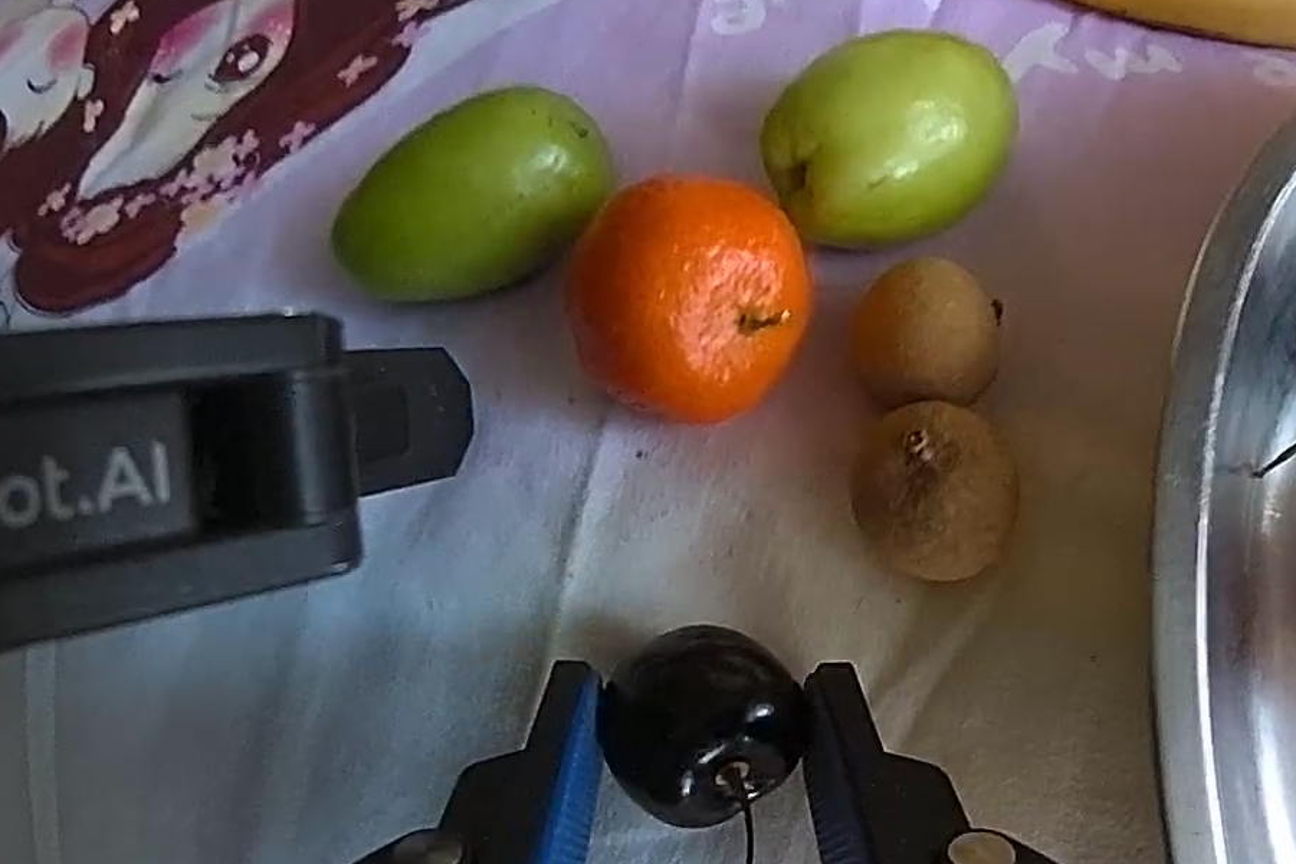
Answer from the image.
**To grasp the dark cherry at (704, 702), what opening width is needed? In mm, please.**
26 millimetres.

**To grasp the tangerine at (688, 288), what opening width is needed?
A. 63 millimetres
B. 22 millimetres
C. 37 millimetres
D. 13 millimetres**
C

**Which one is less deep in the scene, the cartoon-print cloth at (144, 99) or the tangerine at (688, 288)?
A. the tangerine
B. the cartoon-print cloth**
A

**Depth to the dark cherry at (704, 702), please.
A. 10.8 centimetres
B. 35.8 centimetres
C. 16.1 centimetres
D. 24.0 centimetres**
A

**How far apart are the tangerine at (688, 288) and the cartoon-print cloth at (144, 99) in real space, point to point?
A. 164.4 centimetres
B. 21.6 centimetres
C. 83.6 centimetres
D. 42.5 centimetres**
B

